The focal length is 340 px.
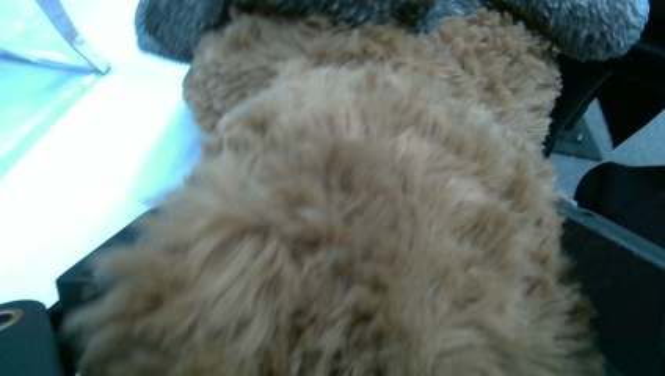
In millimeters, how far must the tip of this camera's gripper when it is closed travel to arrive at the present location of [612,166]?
329

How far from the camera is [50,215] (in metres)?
0.18

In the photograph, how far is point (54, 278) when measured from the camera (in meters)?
0.17

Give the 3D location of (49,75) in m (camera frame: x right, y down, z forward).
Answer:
(-0.207, -0.082, 0.246)

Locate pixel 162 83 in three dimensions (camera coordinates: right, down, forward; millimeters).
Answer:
(-128, -79, 254)

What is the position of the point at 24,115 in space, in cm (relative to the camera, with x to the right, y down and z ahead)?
(-20.3, -4.8, 22.2)

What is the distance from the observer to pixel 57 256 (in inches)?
6.73

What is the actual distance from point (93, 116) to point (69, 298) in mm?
214

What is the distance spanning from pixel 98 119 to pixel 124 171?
0.05 meters

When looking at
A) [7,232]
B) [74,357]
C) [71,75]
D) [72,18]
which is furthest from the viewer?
[72,18]

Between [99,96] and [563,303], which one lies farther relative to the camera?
[99,96]

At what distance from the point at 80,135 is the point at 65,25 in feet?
0.24

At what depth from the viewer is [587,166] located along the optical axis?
3.870 feet

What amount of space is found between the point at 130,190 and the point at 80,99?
0.09m

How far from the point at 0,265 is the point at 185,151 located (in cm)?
10.6

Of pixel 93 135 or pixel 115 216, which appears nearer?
pixel 115 216

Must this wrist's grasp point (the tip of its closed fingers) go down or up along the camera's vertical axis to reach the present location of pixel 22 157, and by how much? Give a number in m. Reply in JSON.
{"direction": "up", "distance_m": 0.026}

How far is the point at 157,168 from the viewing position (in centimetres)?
20.9

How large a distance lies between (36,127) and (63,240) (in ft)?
0.30

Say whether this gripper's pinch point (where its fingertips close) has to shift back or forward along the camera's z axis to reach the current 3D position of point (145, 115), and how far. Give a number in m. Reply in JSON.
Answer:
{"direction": "forward", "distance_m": 0.120}

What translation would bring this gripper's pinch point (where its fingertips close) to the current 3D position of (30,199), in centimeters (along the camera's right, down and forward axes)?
(-17.7, -0.1, 7.4)

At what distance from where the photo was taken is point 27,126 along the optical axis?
0.712 ft

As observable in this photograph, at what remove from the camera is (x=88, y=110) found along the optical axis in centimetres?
23.1

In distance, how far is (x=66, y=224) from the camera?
0.18 metres

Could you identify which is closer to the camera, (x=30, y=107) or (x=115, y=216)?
(x=115, y=216)

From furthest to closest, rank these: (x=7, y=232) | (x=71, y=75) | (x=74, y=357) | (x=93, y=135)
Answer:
(x=71, y=75)
(x=93, y=135)
(x=7, y=232)
(x=74, y=357)

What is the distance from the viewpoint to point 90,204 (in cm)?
19.0
